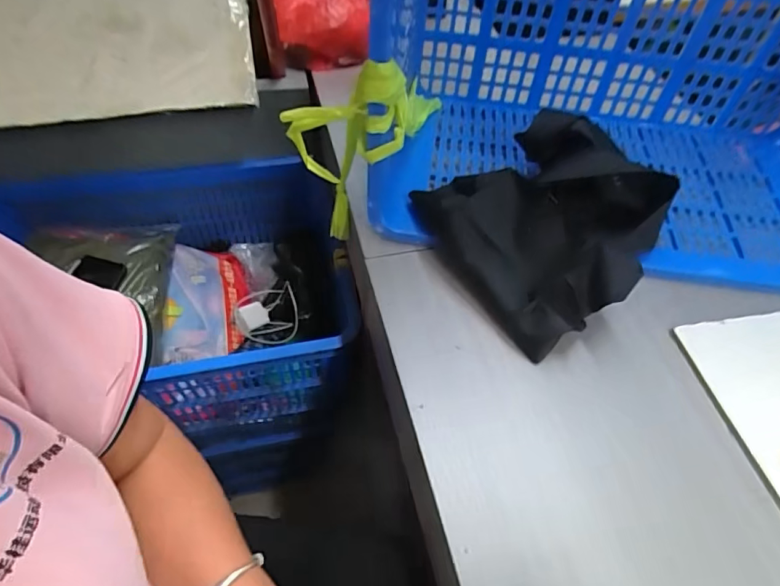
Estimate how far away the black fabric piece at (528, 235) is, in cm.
55.7
